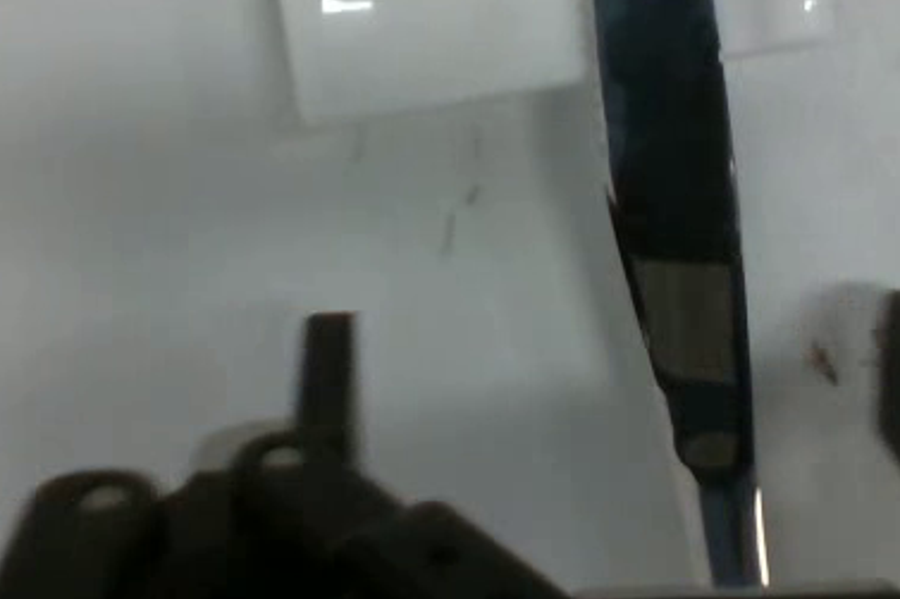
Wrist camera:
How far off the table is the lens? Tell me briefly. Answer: The lens's height over the table is 21.2 centimetres.
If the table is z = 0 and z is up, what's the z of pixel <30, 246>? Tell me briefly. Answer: Relative to the table, the height of pixel <30, 246> is 0.0 centimetres.
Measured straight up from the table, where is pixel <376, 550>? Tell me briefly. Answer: Measured up from the table, pixel <376, 550> is at 10.1 centimetres.
